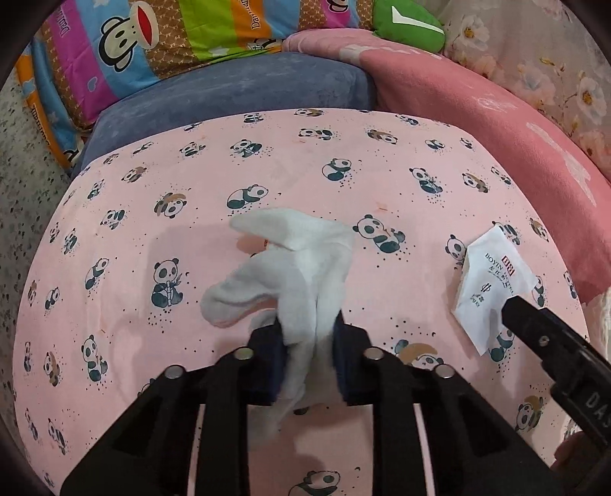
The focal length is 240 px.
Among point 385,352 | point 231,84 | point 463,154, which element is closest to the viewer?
point 385,352

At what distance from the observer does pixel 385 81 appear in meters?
0.441

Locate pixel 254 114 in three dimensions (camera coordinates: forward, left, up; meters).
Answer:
(0.261, 0.072, 0.175)

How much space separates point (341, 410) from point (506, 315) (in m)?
0.104

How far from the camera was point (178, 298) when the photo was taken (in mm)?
126

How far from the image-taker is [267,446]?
0.085 m

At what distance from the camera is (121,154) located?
237mm

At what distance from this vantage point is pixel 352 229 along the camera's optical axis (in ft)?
0.519

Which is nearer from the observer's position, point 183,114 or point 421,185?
point 421,185

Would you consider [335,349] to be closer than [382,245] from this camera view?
Yes

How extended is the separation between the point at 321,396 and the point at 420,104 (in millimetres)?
537

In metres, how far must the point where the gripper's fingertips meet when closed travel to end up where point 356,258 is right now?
0.043

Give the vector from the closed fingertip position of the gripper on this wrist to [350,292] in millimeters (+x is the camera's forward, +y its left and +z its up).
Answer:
(2, -23, 10)

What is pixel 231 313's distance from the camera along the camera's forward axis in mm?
118

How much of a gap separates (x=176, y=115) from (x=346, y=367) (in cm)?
43.9

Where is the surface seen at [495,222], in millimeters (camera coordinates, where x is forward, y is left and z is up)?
(171, -175, 26)

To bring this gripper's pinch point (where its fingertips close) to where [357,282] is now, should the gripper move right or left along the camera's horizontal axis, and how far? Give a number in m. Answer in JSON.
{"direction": "right", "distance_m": 0.028}

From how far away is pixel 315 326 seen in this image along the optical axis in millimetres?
96

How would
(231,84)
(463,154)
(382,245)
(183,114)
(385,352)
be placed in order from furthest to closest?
(231,84) > (183,114) > (463,154) > (382,245) > (385,352)

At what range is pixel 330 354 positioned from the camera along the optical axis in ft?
0.319

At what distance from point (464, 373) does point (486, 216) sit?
0.147 m

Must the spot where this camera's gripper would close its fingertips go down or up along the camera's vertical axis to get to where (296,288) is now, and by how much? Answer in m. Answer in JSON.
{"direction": "up", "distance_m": 0.018}

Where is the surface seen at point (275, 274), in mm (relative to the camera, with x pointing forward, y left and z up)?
(104, 16, -11)

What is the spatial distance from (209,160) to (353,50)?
1.840 feet

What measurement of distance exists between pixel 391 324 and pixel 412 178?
13.6 cm

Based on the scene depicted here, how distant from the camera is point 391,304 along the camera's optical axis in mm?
129

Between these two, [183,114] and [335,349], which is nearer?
[335,349]
